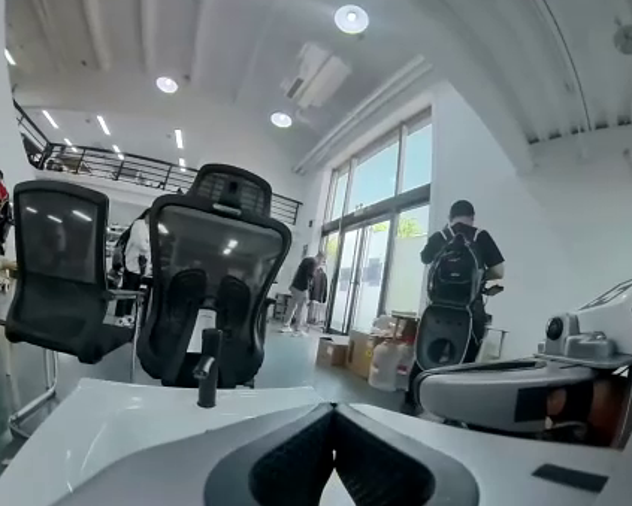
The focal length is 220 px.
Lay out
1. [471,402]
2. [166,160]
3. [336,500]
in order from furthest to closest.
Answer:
[166,160] → [336,500] → [471,402]

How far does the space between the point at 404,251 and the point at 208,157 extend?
5.17 meters

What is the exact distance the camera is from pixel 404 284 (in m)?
3.36

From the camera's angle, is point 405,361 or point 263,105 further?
point 263,105

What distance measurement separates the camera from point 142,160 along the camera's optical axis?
16.098 feet

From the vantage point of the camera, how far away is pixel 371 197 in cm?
464.4

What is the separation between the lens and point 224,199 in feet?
2.41

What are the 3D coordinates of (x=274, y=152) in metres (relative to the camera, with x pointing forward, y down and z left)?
(6.058, -2.751, 1.139)

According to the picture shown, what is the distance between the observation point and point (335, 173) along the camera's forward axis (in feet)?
19.87

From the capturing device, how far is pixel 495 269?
121.1 centimetres

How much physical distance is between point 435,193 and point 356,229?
218.5 cm

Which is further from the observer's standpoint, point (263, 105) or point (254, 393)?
point (263, 105)

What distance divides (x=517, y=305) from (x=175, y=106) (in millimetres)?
7573

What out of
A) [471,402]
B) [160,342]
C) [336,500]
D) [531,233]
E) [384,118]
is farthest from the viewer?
[384,118]

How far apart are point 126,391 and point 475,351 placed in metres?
1.68

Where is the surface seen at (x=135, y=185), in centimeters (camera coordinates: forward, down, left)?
(461.3, -173.3, 424.2)

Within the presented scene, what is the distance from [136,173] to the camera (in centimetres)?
481.3

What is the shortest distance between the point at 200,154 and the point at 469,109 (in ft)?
18.66

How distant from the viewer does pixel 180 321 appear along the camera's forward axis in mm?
732

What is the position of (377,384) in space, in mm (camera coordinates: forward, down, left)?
(1878, 1253, -588)

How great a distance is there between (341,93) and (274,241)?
16.498 ft

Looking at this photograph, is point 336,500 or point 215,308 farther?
point 215,308

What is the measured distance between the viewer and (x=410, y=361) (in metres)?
1.90
